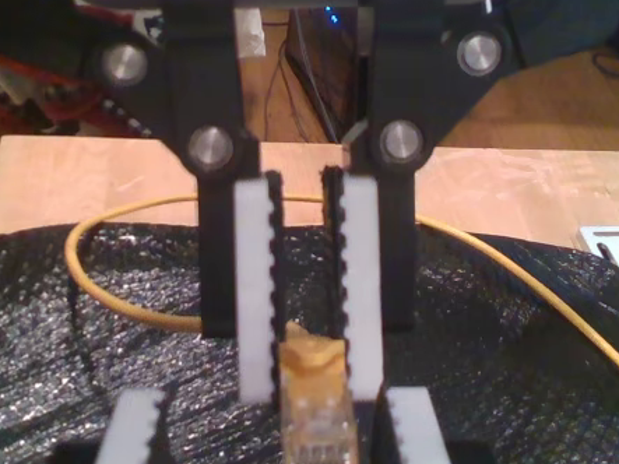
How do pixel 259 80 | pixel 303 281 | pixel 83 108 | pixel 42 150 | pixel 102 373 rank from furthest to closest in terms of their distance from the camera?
pixel 259 80 > pixel 83 108 > pixel 42 150 > pixel 303 281 > pixel 102 373

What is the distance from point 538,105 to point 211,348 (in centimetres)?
196.0

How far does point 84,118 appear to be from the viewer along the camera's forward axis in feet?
3.996

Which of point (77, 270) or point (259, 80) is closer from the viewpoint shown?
point (77, 270)

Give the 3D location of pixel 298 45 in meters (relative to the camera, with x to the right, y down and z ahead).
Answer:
(-0.027, -0.453, 2.060)

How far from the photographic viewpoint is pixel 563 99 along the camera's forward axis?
2.330 m

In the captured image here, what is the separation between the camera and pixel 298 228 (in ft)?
1.933

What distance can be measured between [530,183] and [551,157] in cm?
5.2

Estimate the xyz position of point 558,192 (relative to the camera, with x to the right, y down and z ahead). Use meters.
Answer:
(0.220, -0.035, 0.761)

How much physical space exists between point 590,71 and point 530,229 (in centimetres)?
190.0

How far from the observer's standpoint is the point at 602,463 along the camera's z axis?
113mm

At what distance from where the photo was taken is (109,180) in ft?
2.300

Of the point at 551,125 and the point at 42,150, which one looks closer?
the point at 42,150

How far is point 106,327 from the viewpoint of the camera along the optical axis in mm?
497

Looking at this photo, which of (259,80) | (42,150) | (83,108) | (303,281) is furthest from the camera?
(259,80)

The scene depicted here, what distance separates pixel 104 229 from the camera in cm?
55.3

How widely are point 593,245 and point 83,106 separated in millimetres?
757

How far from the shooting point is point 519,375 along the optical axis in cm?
51.9

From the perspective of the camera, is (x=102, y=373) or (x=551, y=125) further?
(x=551, y=125)

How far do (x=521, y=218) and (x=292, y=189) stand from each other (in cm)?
19.6

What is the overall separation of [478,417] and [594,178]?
36.5cm

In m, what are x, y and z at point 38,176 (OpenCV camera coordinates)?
(-0.221, -0.045, 0.693)

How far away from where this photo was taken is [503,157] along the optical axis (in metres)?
0.790
